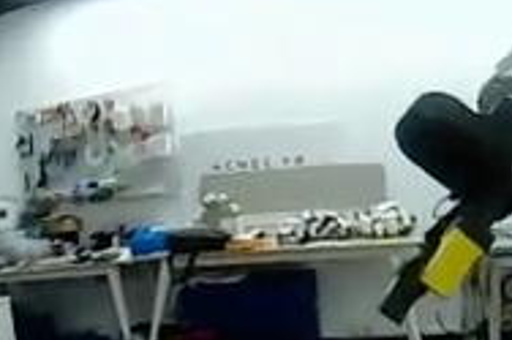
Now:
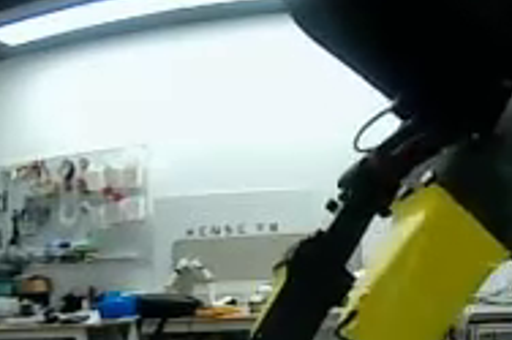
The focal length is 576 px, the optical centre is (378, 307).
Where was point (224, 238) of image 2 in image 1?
[251, 171]
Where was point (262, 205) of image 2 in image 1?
[288, 138]
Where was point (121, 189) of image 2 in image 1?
[147, 127]
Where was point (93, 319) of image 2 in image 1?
[124, 256]
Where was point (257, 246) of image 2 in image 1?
[283, 179]
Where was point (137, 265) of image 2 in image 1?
[165, 200]
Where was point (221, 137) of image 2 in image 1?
[246, 74]
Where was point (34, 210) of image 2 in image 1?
[60, 153]
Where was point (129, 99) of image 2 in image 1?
[152, 39]
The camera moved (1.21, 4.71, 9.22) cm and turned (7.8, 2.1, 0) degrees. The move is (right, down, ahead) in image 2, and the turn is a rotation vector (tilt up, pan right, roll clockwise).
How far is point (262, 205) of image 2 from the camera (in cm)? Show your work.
In image 1: (288, 138)
Lens distortion: too large to triangulate
Estimated depth ≈ 305.3 cm
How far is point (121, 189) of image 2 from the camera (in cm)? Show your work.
In image 1: (147, 127)
Lens distortion: too large to triangulate
Estimated depth ≈ 300.6 cm
